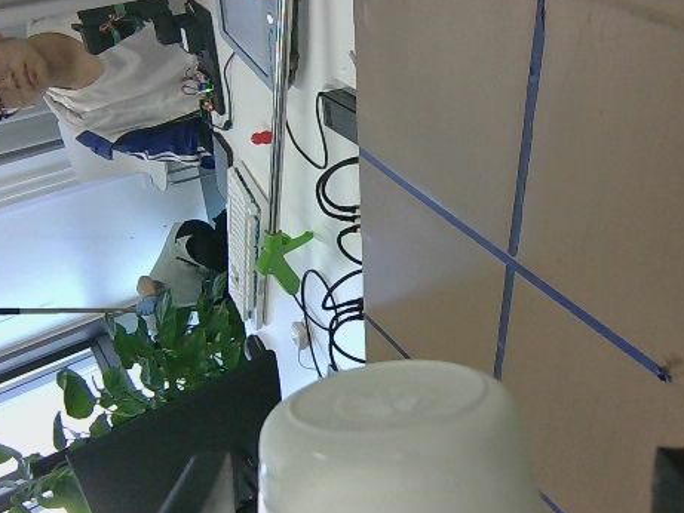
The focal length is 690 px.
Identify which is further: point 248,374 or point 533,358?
point 248,374

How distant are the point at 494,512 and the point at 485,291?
1.666 ft

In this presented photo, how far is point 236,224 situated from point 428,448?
127.7 cm

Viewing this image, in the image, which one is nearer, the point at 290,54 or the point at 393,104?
the point at 393,104

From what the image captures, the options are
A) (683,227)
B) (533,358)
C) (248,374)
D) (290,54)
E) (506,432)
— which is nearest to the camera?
(506,432)

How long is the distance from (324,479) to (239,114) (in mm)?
1147

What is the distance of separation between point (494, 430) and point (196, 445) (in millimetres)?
1009

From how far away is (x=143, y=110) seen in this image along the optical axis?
59.39 inches

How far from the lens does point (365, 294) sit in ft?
2.823

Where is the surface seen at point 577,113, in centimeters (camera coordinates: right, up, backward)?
(16.0, 9.7, -45.4)

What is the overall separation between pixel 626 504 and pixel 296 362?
3.108 feet

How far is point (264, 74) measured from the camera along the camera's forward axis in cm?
99.5

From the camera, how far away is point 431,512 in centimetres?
12.9

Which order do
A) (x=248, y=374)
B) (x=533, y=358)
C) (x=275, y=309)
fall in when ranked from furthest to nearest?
(x=275, y=309), (x=248, y=374), (x=533, y=358)

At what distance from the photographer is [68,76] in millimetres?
1409

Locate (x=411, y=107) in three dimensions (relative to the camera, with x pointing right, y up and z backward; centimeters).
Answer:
(6.4, 13.7, -62.3)

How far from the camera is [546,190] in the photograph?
509 mm

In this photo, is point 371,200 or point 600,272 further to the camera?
point 371,200

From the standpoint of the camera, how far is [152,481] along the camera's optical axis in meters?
1.066

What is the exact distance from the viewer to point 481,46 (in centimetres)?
51.3

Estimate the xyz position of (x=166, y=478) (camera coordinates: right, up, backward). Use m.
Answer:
(-0.263, -0.335, -1.084)

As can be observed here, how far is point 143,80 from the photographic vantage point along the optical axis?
1.472 meters

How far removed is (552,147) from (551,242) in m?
0.080
